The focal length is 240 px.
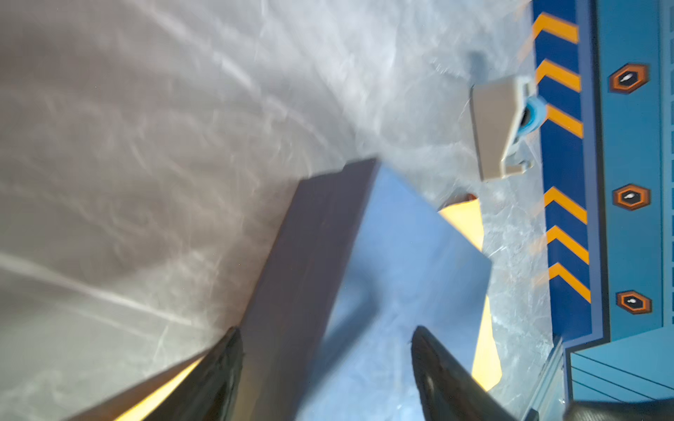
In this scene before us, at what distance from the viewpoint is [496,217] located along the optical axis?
1.154 feet

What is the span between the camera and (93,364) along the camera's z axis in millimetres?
108

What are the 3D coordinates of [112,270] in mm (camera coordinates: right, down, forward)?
(-102, 28, 112)

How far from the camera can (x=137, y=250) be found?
11.7 cm

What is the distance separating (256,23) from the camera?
0.149 metres

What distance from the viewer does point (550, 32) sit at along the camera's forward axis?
1.535 ft

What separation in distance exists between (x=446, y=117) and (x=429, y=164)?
0.065 meters

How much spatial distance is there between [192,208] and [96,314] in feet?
0.195

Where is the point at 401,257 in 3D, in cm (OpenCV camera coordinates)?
(3.4, 2.3, 11.3)

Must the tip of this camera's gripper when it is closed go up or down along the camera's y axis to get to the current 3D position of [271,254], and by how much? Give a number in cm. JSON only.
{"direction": "up", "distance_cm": 2.2}

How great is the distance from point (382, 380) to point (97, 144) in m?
0.164

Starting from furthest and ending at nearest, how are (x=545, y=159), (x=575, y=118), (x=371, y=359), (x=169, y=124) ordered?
(x=545, y=159) > (x=575, y=118) > (x=169, y=124) > (x=371, y=359)

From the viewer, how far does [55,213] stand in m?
0.101

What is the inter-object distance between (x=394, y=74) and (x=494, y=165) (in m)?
0.187

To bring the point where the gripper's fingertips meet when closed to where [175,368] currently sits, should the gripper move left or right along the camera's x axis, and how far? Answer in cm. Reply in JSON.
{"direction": "left", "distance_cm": 8.1}

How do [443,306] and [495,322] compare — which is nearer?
[443,306]

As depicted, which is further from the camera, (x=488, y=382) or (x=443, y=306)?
(x=488, y=382)

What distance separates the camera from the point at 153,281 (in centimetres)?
12.0

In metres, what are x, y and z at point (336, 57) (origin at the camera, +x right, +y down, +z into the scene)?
(0.006, -0.109, 0.185)

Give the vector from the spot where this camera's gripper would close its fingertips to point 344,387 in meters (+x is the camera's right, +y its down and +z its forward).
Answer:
(0.007, 0.017, 0.001)

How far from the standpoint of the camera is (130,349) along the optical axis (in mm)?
115

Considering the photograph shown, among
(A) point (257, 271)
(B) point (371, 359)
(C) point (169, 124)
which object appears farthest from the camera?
(A) point (257, 271)

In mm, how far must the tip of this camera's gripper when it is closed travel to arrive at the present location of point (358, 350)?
15

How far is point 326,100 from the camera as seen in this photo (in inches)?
7.04

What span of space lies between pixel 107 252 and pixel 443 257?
0.169 meters

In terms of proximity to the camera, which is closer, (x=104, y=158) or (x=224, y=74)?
(x=104, y=158)

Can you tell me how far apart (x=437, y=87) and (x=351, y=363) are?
0.271 metres
